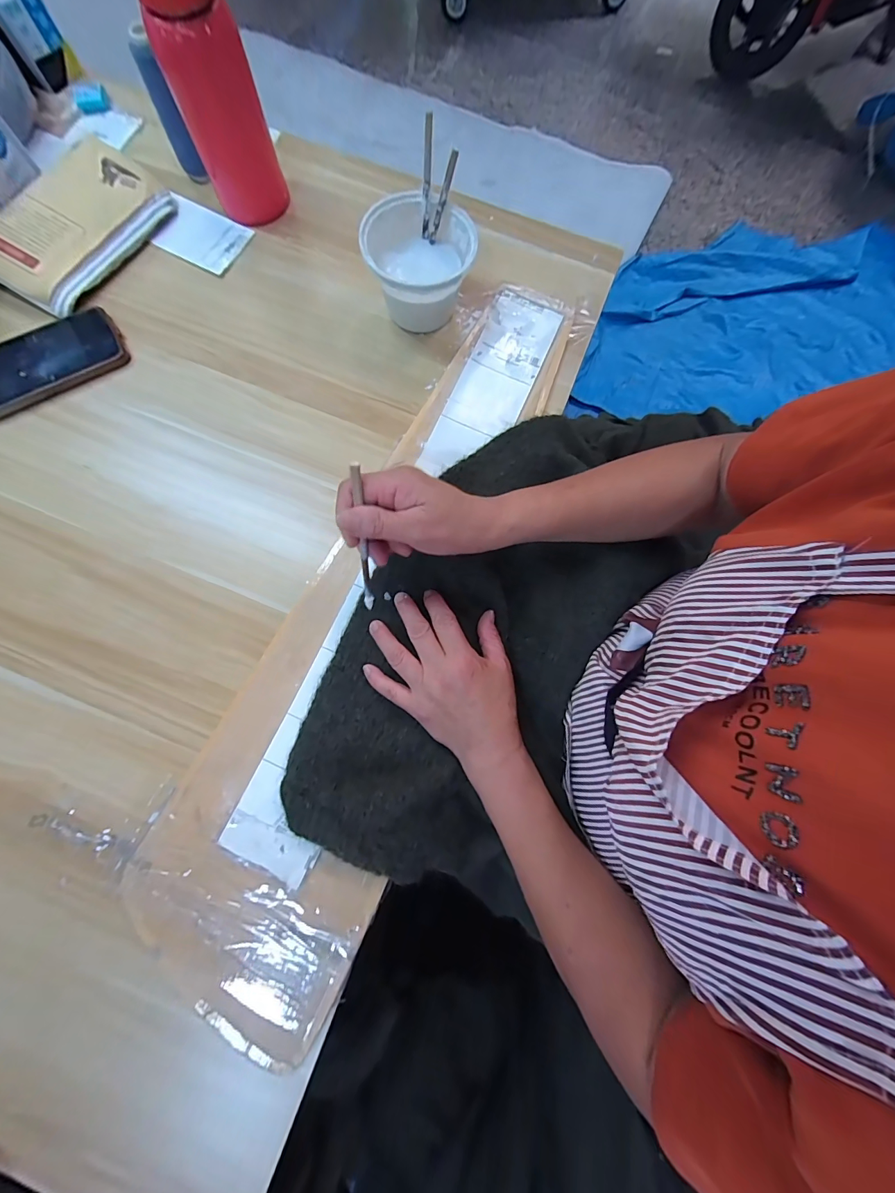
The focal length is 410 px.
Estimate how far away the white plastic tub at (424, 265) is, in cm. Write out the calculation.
Edge pixels: (417, 189), (417, 334)
Actual size across the line of sight ≈ 15.3 cm
Apparent size = 334 - 189 = 145 px
Depth = focal length × actual size / apparent size = 410 × 15.3 / 145 = 43.3 cm
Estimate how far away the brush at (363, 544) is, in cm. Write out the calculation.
Edge pixels: (354, 463), (371, 609)
Actual size across the line of sight ≈ 11.4 cm
Apparent size = √((371 - 354)² + (609 - 463)²) = 147 px
Depth = focal length × actual size / apparent size = 410 × 11.4 / 147 = 31.8 cm
